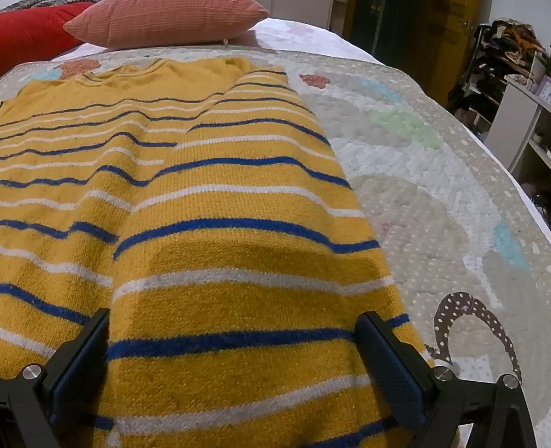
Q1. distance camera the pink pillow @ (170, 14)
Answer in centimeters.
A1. 39.9 centimetres

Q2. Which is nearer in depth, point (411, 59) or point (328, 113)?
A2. point (328, 113)

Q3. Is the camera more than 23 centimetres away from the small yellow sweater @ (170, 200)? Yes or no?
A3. no

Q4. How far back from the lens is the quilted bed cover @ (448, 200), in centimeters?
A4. 19.1 centimetres

